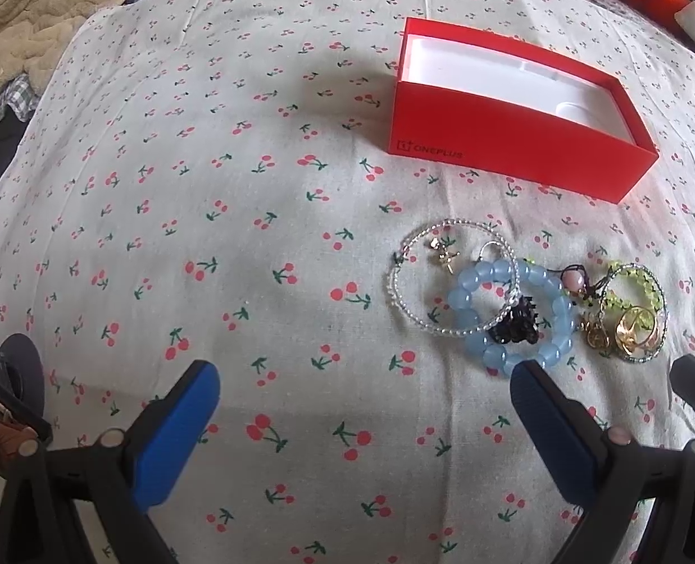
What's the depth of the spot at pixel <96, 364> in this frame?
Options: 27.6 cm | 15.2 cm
15.2 cm
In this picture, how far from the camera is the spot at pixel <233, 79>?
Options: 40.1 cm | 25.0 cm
25.0 cm
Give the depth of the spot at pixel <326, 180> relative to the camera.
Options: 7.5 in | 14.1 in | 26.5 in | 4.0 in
7.5 in
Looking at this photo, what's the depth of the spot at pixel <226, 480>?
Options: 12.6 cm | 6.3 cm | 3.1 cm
12.6 cm
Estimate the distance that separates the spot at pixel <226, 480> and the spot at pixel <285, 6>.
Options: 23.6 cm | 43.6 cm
43.6 cm
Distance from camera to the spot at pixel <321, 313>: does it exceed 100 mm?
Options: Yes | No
Yes
